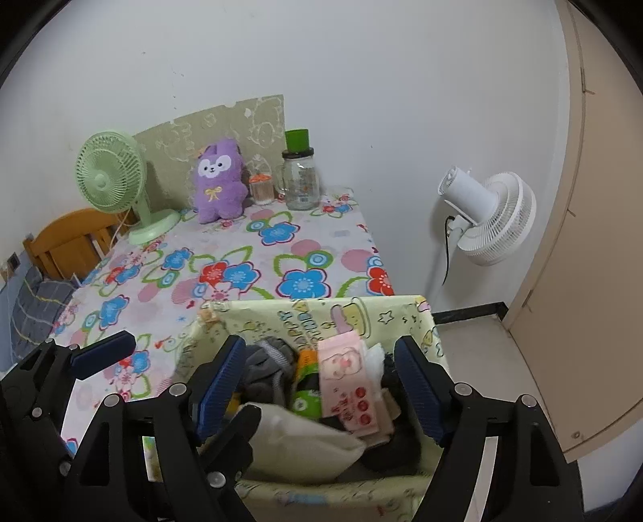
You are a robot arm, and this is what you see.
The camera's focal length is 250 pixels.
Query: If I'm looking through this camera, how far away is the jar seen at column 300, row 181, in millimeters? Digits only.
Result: 518
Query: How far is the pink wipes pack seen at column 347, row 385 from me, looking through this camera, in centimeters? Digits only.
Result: 17.6
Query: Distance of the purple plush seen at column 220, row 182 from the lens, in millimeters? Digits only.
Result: 527
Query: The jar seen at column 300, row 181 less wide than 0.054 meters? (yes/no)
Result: no
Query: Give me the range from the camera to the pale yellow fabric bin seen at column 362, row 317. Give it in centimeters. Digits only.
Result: 20.3
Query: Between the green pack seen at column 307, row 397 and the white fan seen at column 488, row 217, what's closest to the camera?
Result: green pack
